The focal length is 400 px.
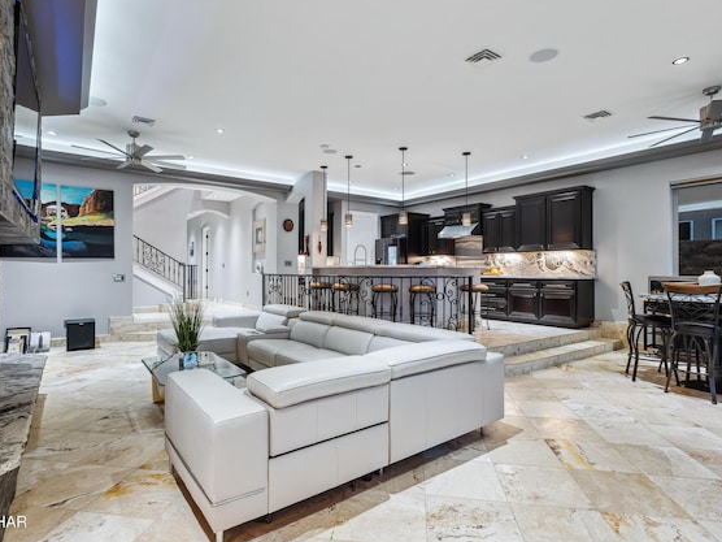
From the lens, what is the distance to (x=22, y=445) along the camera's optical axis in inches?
81.4

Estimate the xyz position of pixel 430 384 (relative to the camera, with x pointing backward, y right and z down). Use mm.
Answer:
(-2645, 457, 750)

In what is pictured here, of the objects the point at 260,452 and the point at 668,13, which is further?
the point at 668,13

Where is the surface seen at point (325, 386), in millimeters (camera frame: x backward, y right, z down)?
(-2132, -196, 624)

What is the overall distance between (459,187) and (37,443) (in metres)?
8.66

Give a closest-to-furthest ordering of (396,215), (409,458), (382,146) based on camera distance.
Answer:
(409,458), (382,146), (396,215)

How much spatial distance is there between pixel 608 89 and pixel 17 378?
6.46 m

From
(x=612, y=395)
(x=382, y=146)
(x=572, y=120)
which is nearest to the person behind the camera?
(x=612, y=395)

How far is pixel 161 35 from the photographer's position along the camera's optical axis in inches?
133

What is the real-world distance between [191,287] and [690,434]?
11.9 m

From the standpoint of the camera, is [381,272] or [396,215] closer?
[381,272]

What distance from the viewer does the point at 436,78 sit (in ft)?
13.8

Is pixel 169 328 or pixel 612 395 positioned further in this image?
pixel 169 328

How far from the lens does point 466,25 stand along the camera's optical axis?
10.8 feet

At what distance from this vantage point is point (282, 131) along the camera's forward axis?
229 inches

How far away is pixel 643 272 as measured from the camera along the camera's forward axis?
6.69 meters

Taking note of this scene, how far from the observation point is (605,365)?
5712mm

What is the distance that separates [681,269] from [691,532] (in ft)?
19.1

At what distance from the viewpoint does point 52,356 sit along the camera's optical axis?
5.83 m

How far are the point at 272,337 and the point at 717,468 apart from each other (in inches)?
166

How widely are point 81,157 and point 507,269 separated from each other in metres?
8.31

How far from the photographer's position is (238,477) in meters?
1.82

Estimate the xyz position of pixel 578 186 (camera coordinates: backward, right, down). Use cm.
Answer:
(-727, 392, -153)
